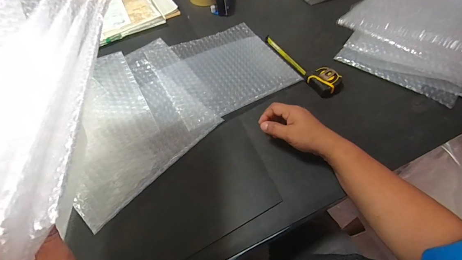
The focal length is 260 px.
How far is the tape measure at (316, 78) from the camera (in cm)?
54.8
